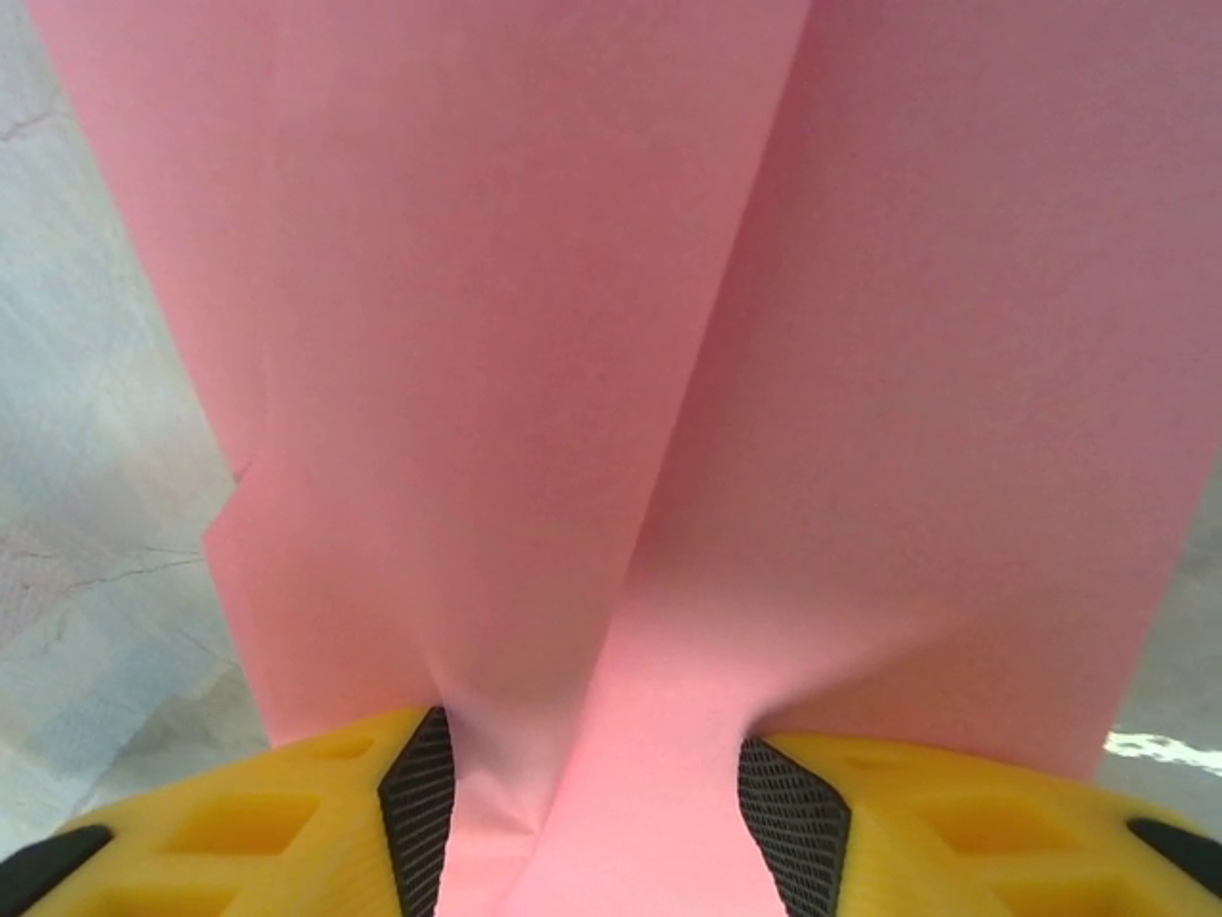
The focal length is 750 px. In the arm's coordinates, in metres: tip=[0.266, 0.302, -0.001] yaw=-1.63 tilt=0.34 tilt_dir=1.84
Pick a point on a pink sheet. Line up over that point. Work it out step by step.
Pink sheet: pixel (739, 363)
Spot straight below the gripper: (614, 744)
Offset right in the image ~ 0.013 m
Offset up in the image ~ 0.057 m
Image right, in the arm's axes = (cos(yaw), sin(yaw)) = (cos(-1.63), sin(-1.63)) = (-0.059, -0.998)
Image up, in the arm's axes = (-sin(yaw), cos(yaw)) = (0.998, -0.059)
Move = offset right * image right + offset up * image up = 0.013 * (-0.059, -0.998) + 0.057 * (0.998, -0.059) = (0.056, -0.016) m
Goal = tip + move = (0.266, 0.302) + (0.056, -0.016) = (0.322, 0.286) m
Distance to move = sqrt(0.056**2 + (-0.016)**2) = 0.058 m
Already lined up (within 0.02 m)? 0.058 >= 0.02, so no
